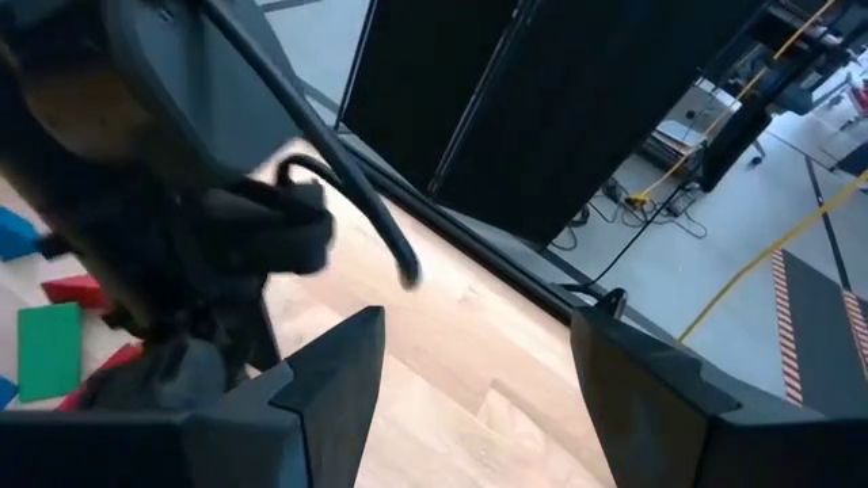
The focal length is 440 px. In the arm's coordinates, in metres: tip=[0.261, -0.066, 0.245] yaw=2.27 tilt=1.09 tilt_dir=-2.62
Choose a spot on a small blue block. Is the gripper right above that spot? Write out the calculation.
Small blue block: at (7, 387)
Spot straight below the gripper: below the image
Offset right in the image ~ -0.212 m
Offset up in the image ~ 0.052 m
Image right, in the arm's axes = (cos(yaw), sin(yaw)) = (cos(2.27), sin(2.27)) = (-0.644, 0.765)
Image up, in the arm's axes = (-sin(yaw), cos(yaw)) = (-0.765, -0.644)
Move = offset right * image right + offset up * image up = -0.212 * (-0.644, 0.765) + 0.052 * (-0.765, -0.644) = (0.097, -0.196) m
Target = tip + move = (0.261, -0.066) + (0.097, -0.196) = (0.358, -0.262) m
Distance to move = sqrt(0.097**2 + (-0.196)**2) = 0.219 m
Lined up (within 0.02 m)? 0.219 >= 0.02, so no
